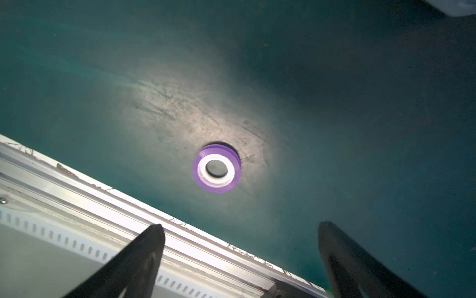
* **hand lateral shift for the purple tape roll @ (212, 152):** 3 cm left.
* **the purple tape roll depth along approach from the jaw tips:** 9 cm.
